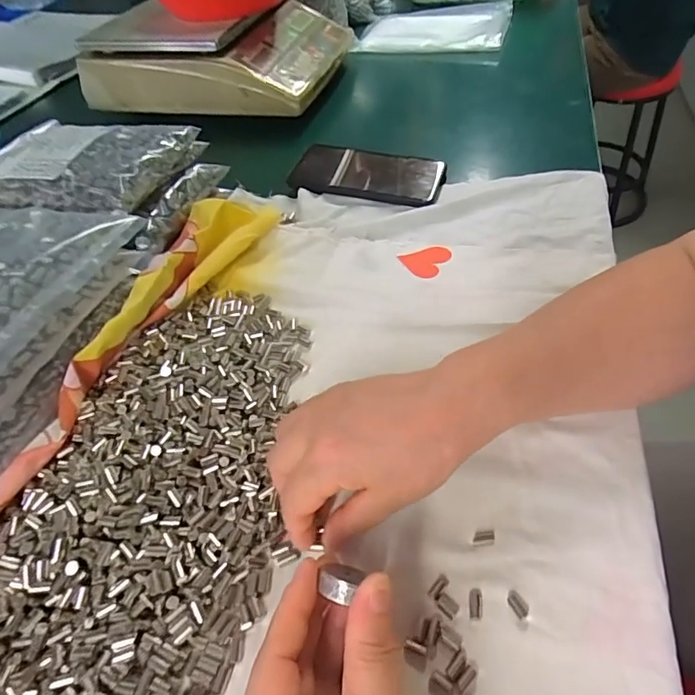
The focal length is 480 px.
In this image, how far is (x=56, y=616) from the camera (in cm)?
27.2

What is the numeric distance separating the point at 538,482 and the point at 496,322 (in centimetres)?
12.4

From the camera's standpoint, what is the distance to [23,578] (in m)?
0.278

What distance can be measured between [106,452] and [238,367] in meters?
0.096

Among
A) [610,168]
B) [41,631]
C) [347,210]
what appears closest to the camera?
[41,631]

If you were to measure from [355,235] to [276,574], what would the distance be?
0.937 feet

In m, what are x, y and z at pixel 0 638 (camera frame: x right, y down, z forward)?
(-0.168, 0.140, 0.268)

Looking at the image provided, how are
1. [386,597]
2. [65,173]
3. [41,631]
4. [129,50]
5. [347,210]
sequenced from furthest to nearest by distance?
[129,50] → [347,210] → [65,173] → [41,631] → [386,597]

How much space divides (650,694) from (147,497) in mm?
272

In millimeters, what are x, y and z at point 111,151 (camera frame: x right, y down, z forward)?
(-204, -173, 421)

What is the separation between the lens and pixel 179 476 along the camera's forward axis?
30.8 centimetres

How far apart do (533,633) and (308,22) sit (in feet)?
2.590

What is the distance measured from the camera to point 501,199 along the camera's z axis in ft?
1.490

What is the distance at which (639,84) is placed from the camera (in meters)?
1.144

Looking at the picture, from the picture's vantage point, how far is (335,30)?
2.323 feet

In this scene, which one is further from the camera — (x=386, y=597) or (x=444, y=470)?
(x=444, y=470)

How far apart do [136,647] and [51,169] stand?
0.353m

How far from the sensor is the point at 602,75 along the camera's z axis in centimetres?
114.5

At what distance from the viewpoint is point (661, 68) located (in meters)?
1.141

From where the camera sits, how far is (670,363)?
0.267 meters

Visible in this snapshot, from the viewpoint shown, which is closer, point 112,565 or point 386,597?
point 386,597

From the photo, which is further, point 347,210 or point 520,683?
point 347,210

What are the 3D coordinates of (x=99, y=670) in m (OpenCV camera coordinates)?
(-0.117, 0.153, 0.262)
